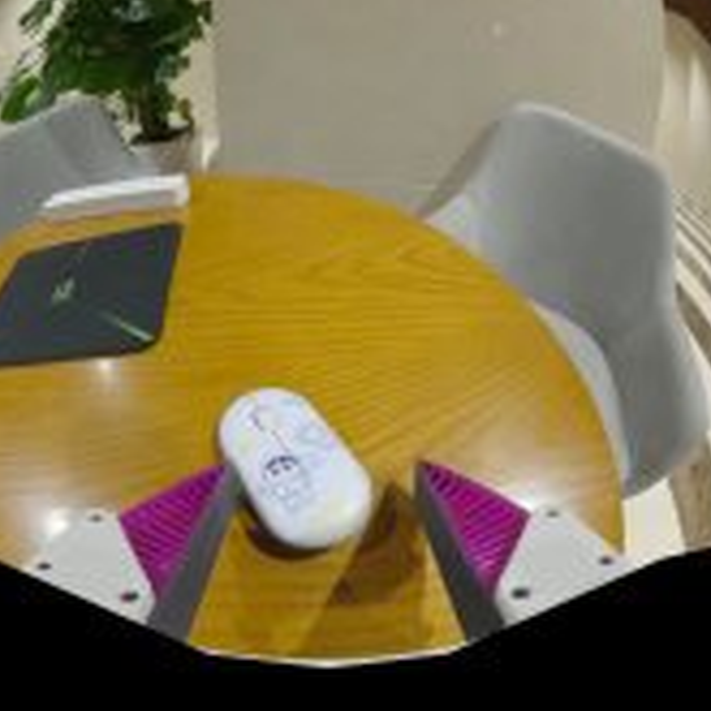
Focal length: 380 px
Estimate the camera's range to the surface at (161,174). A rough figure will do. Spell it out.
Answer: one hundred forty-six centimetres
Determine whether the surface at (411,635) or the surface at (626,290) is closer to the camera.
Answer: the surface at (411,635)
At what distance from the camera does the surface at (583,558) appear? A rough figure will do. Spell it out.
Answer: eight centimetres
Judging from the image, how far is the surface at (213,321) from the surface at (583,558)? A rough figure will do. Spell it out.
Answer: twenty-nine centimetres
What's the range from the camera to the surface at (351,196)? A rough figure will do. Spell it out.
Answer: forty-five centimetres
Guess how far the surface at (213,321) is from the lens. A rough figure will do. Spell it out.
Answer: twenty-nine centimetres
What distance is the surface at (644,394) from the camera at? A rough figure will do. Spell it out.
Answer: fifty-nine centimetres
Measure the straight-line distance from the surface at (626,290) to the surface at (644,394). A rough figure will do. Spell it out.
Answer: twenty-eight centimetres
